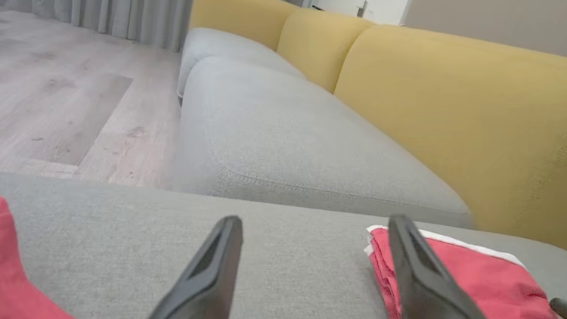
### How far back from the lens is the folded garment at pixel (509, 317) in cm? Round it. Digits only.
24

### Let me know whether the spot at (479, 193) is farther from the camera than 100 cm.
nope

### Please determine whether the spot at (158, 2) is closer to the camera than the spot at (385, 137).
nope

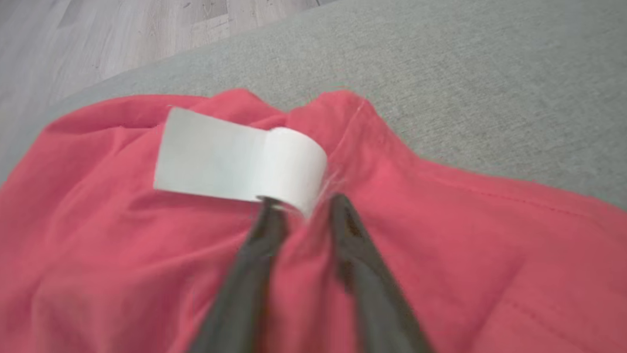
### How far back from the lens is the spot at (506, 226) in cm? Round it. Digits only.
10

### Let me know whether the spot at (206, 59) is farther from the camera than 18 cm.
yep

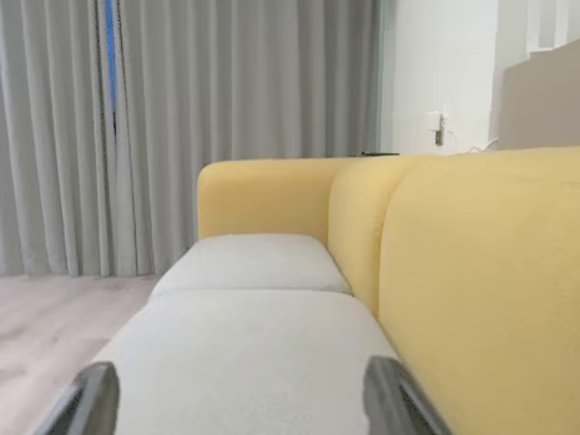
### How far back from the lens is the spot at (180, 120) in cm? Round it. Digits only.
355

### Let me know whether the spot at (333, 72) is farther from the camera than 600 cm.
nope

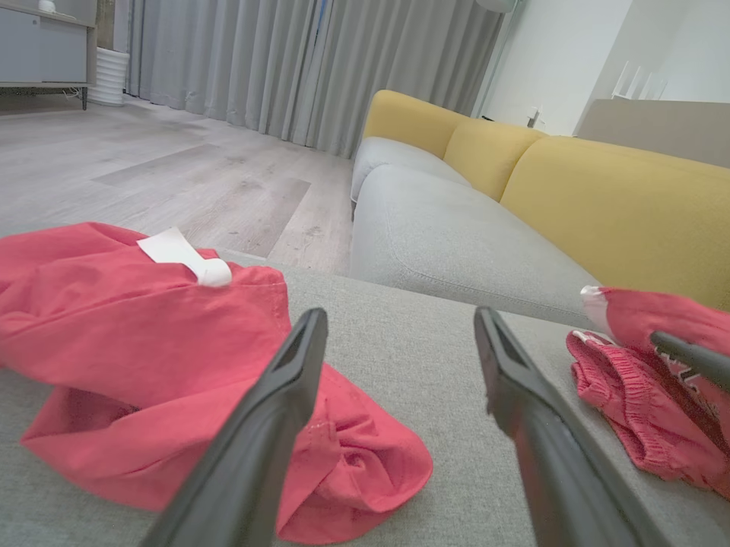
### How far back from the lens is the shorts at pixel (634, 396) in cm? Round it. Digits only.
26

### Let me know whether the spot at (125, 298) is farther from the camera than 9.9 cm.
yep

